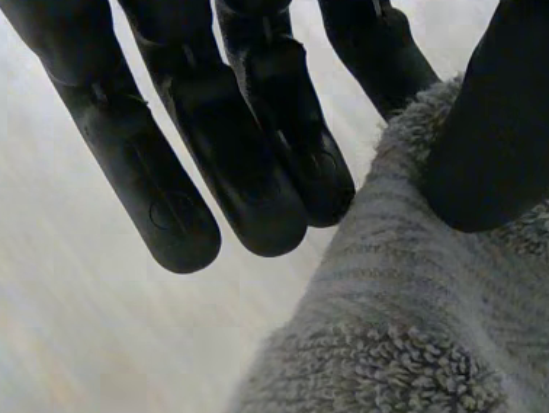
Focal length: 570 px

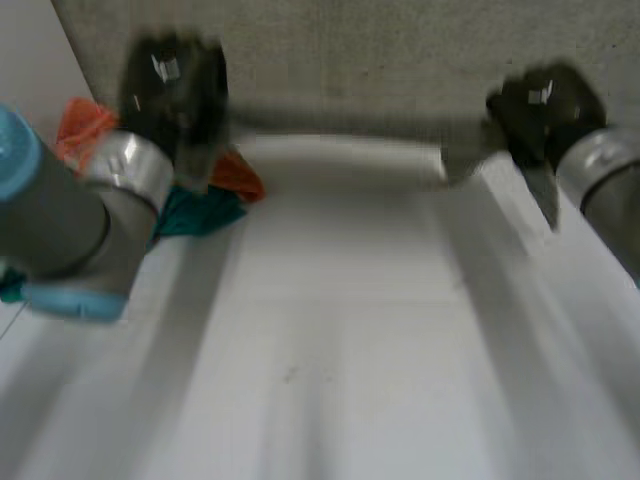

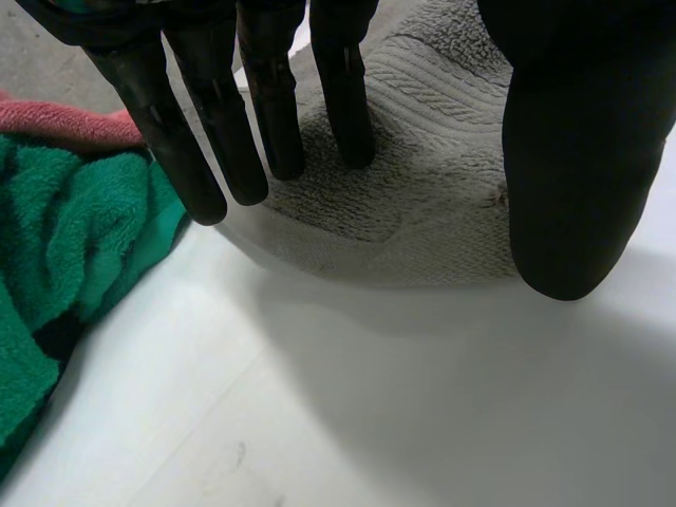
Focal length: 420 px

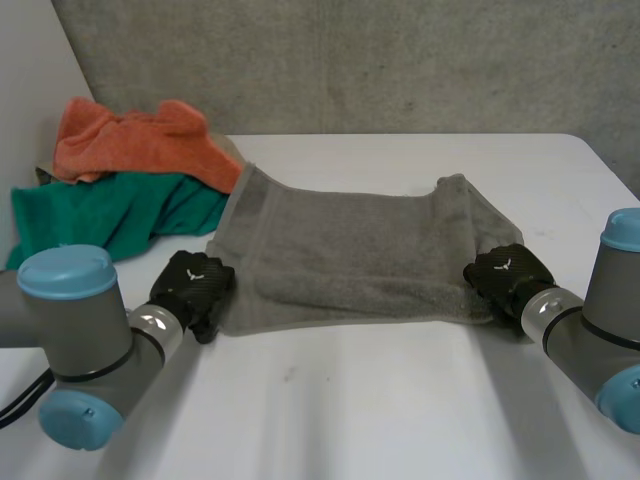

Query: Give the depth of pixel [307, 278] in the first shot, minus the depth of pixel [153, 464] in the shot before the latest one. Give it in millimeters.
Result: 463
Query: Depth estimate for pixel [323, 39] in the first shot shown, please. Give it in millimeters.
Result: 717
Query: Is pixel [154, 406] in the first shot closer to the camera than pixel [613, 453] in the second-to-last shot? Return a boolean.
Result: False
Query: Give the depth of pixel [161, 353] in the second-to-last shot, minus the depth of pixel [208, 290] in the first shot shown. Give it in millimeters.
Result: -416
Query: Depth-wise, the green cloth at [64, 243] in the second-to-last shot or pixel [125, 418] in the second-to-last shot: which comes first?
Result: pixel [125, 418] in the second-to-last shot
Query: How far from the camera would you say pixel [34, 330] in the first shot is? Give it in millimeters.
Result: 588
